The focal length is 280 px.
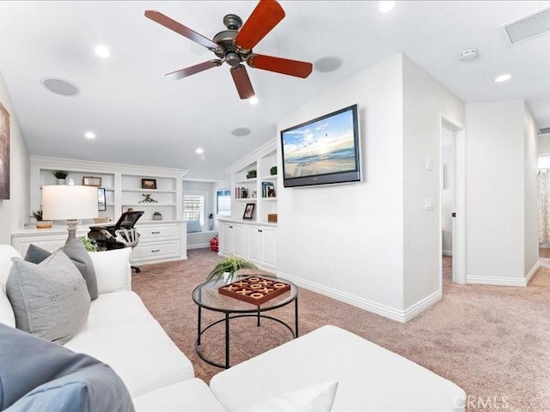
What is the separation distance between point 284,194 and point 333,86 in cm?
158

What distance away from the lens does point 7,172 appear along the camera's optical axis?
8.55 feet

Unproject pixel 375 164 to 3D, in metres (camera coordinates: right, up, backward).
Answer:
(1.04, 0.43, -2.88)

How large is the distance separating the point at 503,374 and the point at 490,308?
133 cm

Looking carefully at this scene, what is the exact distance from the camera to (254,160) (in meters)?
5.45

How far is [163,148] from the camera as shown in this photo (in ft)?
16.2

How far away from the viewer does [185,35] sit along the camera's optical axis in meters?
1.80

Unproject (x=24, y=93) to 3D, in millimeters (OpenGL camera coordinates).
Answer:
(-2770, 1240, -3104)

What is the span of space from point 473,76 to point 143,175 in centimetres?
565

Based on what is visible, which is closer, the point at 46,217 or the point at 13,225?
the point at 46,217

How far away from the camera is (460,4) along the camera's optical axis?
2.02 metres

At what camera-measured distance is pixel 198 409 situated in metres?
0.91

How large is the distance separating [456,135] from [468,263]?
1780 millimetres

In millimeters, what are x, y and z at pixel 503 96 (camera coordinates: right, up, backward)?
(2911, 1398, -3580)

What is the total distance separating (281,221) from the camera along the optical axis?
4.18m

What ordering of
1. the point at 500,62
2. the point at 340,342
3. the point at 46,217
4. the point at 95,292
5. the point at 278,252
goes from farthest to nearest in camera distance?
the point at 278,252, the point at 500,62, the point at 46,217, the point at 95,292, the point at 340,342

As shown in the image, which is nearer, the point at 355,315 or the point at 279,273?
the point at 355,315

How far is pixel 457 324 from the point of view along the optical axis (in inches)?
101

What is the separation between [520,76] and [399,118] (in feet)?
5.38

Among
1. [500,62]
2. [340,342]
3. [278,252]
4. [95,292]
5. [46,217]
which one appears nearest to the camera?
[340,342]

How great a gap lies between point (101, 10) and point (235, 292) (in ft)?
7.63

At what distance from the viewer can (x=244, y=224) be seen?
5.24 m
